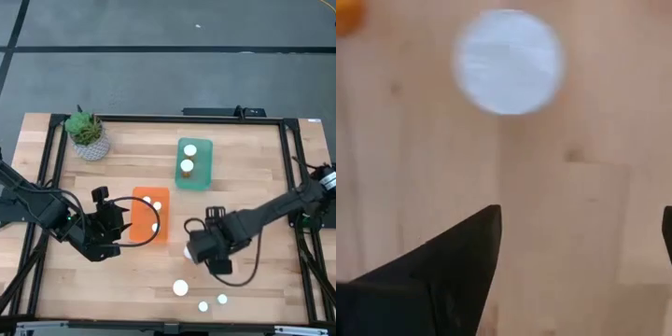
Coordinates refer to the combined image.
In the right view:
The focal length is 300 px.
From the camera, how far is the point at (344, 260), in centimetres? I'd say 23.0 centimetres.
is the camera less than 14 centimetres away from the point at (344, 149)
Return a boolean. false
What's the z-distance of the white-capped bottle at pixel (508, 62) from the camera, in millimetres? Approximately 127 millimetres.
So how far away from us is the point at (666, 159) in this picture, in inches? About 8.0 inches.
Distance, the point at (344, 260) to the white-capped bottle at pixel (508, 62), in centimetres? About 18.7 centimetres apart.
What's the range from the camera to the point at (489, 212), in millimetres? The camera is 99 millimetres from the point at (489, 212).
